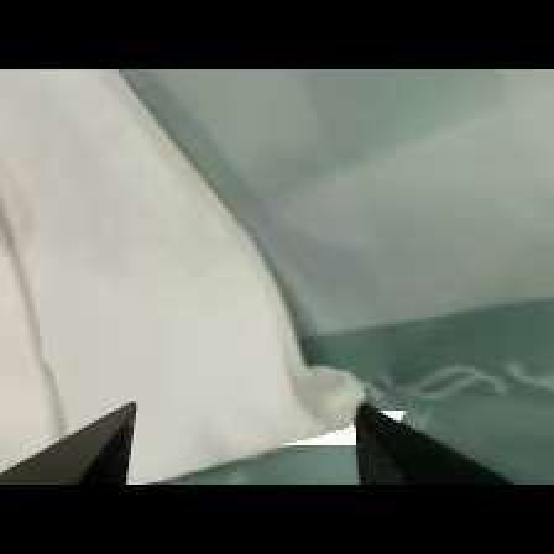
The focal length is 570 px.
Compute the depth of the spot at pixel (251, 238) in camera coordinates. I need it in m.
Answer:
0.178 m
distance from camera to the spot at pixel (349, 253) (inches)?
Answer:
6.4 in
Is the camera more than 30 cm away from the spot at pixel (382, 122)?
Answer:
no
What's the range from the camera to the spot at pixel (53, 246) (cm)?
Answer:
23.0 cm
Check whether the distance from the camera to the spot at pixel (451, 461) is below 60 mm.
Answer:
no
